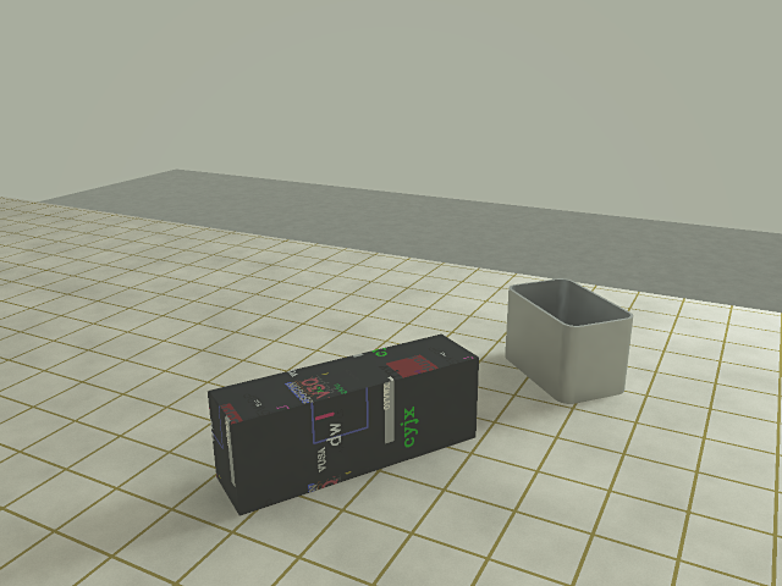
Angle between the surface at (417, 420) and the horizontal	90°
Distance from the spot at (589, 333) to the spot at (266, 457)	24.7 cm
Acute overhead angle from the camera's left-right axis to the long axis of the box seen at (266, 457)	30°
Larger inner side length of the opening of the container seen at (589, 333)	9.2 cm
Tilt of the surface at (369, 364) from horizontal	0°
